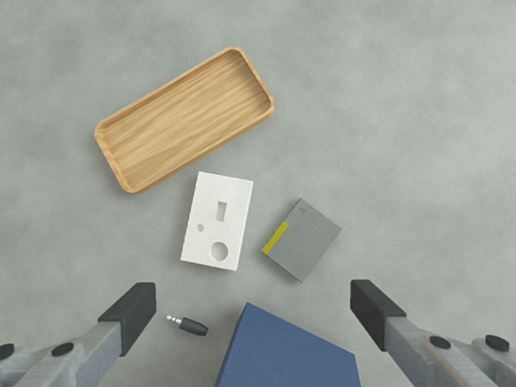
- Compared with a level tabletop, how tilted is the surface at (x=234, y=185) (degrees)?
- ~0 deg
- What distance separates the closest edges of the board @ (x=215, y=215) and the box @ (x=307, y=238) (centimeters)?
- ~1.8 centimeters
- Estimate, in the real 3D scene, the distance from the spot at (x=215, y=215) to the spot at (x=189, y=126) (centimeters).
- ~8.9 centimeters
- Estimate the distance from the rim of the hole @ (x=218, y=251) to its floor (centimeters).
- ~0.6 centimeters
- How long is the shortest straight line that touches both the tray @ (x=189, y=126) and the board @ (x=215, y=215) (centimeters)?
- ~1.3 centimeters
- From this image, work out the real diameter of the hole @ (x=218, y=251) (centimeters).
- ~1.7 centimeters
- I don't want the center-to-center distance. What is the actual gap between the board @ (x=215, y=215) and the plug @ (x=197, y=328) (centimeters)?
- ~4.9 centimeters
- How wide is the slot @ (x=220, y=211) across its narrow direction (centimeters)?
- ~0.9 centimeters
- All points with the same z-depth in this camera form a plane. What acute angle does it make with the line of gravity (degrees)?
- ~84 deg
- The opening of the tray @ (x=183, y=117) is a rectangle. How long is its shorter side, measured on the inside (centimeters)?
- ~7.0 centimeters
